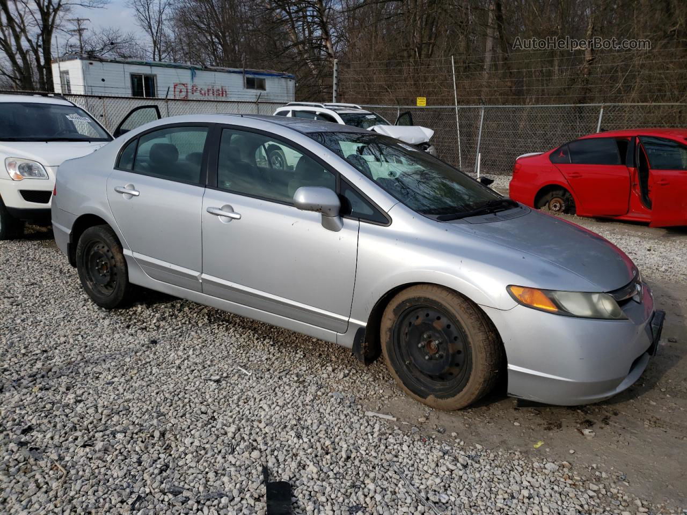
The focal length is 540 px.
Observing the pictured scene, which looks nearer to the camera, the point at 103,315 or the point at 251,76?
the point at 103,315

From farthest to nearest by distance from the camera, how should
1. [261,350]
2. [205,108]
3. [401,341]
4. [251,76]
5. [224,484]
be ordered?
[251,76] → [205,108] → [261,350] → [401,341] → [224,484]

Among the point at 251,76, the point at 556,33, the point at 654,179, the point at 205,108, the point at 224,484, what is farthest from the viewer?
the point at 251,76

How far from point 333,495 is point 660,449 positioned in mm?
1791

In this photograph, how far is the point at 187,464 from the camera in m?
2.65

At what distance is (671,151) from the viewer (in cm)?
762

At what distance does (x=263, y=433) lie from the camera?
2.93 m

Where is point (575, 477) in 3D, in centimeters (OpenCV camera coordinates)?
(114, 108, 267)

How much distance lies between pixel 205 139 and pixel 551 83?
1302 cm

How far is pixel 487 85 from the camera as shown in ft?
50.3

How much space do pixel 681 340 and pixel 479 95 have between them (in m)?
12.5

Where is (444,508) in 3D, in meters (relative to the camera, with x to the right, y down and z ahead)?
(0.45, 1.13, 2.44)

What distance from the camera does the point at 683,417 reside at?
3.22m

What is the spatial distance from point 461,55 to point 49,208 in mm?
14604

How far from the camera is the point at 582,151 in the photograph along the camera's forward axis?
863cm

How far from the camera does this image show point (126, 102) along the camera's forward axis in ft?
57.0

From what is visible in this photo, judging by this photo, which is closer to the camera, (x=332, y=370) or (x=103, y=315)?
(x=332, y=370)

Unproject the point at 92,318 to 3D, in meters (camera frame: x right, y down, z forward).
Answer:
(-2.03, 0.50, 4.40)

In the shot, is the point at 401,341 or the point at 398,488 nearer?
the point at 398,488

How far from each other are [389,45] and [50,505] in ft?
62.6

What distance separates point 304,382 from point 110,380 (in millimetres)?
1216

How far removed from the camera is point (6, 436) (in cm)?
281

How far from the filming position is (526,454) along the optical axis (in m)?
2.85
